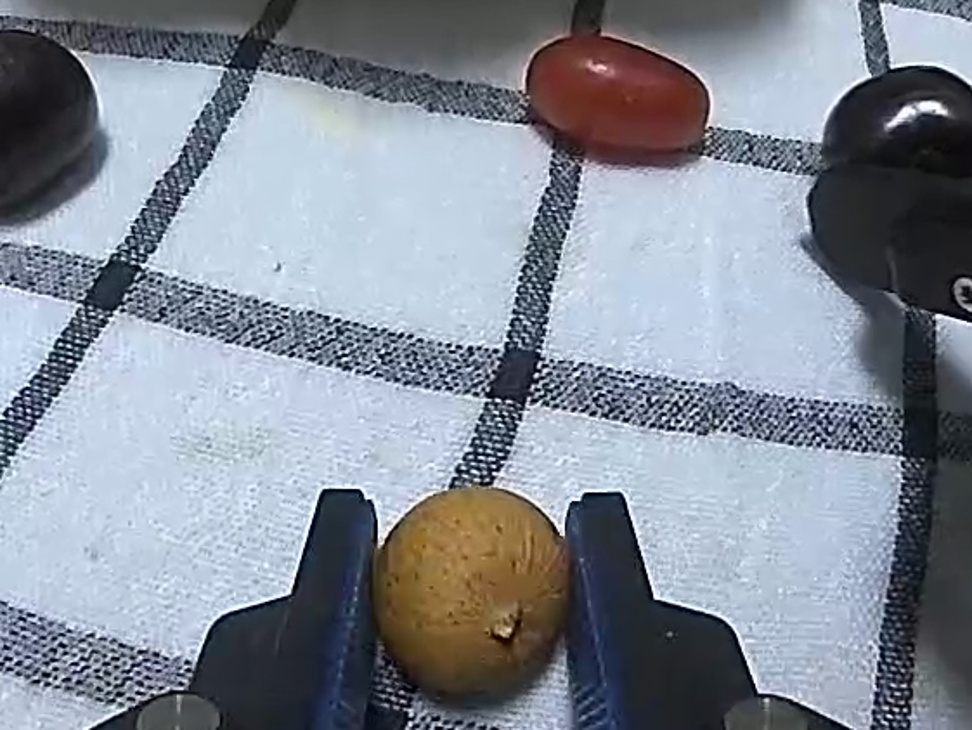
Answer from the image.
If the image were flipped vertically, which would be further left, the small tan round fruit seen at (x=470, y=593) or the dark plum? the small tan round fruit
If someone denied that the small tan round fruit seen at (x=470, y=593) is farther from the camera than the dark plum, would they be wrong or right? right
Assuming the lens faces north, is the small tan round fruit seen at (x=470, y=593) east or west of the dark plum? west
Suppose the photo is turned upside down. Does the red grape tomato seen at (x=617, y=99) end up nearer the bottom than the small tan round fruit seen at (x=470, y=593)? yes
